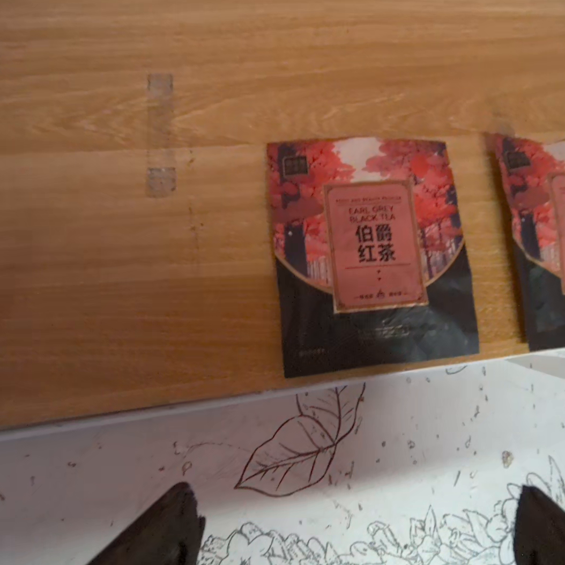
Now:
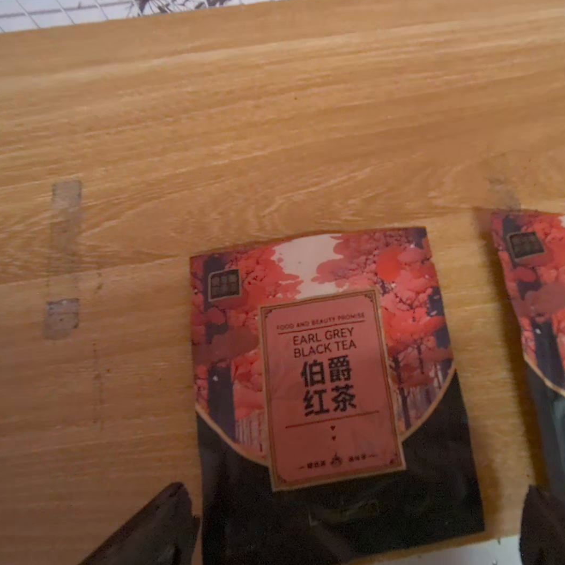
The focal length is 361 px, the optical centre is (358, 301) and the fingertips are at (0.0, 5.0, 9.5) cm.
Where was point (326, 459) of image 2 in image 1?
[373, 293]
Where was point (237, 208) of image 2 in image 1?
[301, 112]
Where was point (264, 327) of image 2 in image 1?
[326, 199]
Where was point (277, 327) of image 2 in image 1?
[336, 200]
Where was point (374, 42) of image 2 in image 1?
out of view
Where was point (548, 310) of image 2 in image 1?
[531, 206]
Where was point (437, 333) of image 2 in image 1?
[452, 216]
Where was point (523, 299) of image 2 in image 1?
[514, 198]
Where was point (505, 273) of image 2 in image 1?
[503, 177]
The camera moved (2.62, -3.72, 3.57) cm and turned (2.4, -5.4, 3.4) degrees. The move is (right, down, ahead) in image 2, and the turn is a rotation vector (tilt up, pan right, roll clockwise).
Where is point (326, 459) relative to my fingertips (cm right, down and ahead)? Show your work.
In image 1: (373, 293)
Lens distortion: small
Without the rotation = (373, 293) rotated by (-2.4, 5.4, -3.4) degrees = (407, 306)
Shift in y = 306 - 459 = -153 px
Pixels from centre = 306 - 301 = 5 px
Depth = (focal length * move down - pixels from centre * move ahead) / shift = (361 * (-3.72) - 5 * 3.57) / (-153) = (-1342.92 - 17.85) / (-153) = -1360.77 / (-153) = 8.9 cm
Right of the camera: about -0.8 cm
Down from the camera: about 3.6 cm
From the fingertips = (right, down, depth) - fingertips = (-0.8, 3.6, 8.9) - (0.0, 5.0, 9.5) = (-0.8, -1.4, -0.6) cm
Between the fingers? maybe
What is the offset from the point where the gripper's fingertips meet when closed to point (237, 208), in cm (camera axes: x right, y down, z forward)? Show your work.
In image 1: (301, 112)
Lens distortion: small
Without the rotation = (301, 112) rotated by (-2.4, 5.4, -3.4) degrees = (326, 135)
Shift in x = 326 - 237 = 89 px
Pixels from centre = 326 - 358 = -32 px
Depth = (focal length * move right - pixels from centre * move ahead) / shift = (361 * 2.62 - (-32) * 3.57) / 89 = (945.82 - (-114.24)) / 89 = 1060.06 / 89 = 11.9 cm
Right of the camera: about -4.0 cm
Down from the camera: about -2.9 cm
From the fingertips = (right, down, depth) - fingertips = (-4.0, -2.9, 11.9) - (0.0, 5.0, 9.5) = (-4.0, -7.9, 2.4) cm
Between the fingers? no
